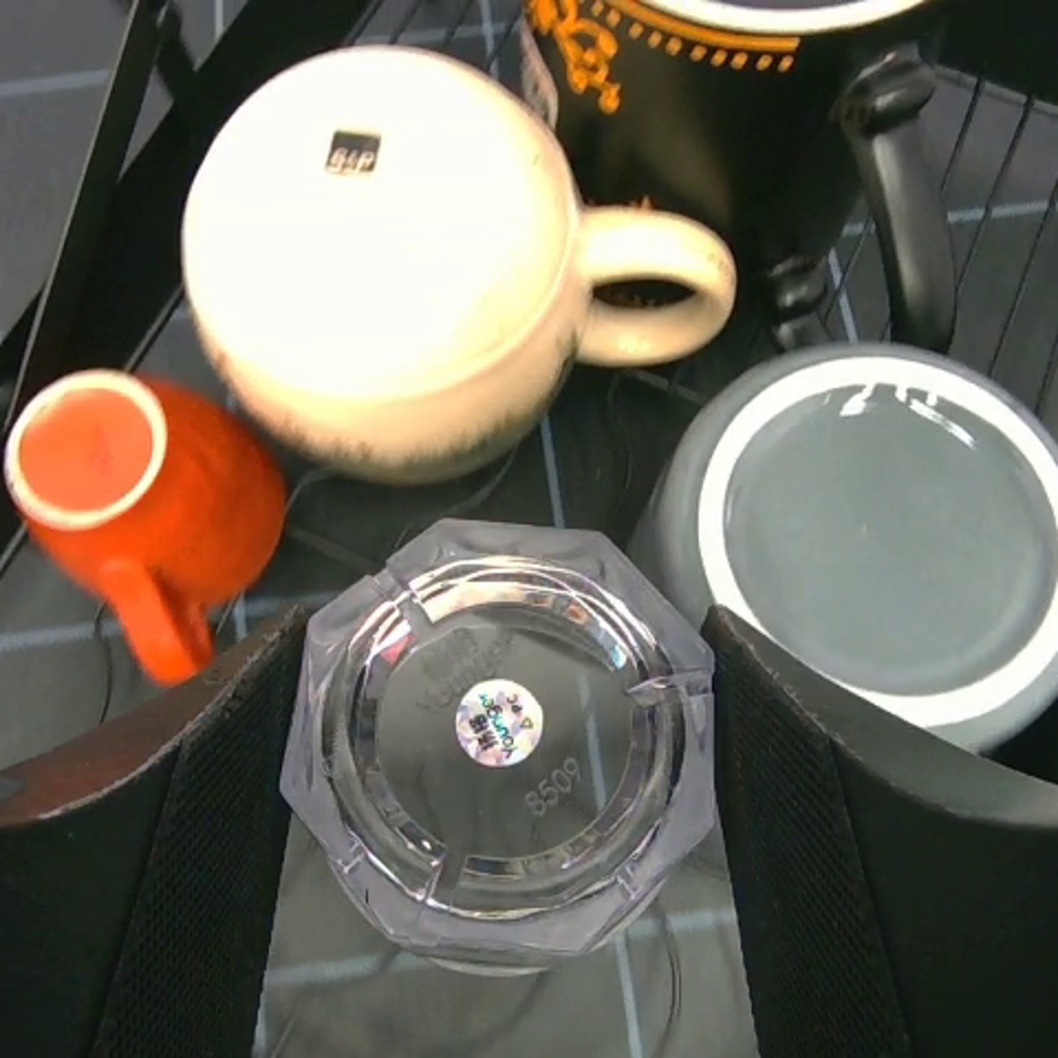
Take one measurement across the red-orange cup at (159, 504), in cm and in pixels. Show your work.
Actual size ≈ 7.1 cm
Edge pixels: (55, 382), (235, 593)
Size in the image = √((235 − 55)² + (593 − 382)²) = 277 px
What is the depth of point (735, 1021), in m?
0.239
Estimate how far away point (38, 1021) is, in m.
0.069
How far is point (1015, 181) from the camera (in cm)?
30.7
